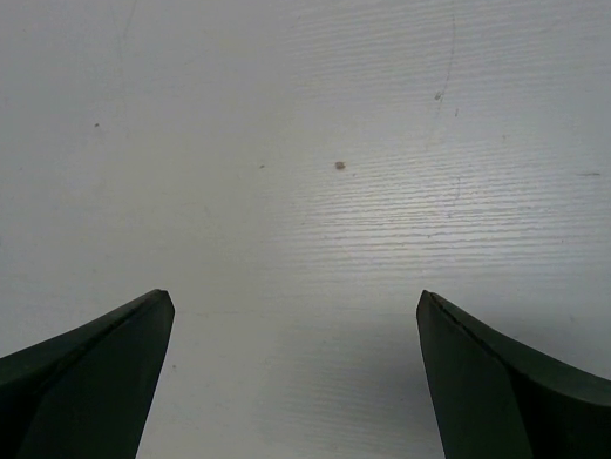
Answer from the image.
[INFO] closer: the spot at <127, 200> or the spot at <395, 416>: The spot at <395, 416>.
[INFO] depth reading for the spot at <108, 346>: 4.1 inches.
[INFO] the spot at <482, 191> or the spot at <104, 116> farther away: The spot at <104, 116>.
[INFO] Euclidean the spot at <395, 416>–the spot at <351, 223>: 4.8 inches.
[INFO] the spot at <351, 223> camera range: 11.6 inches.
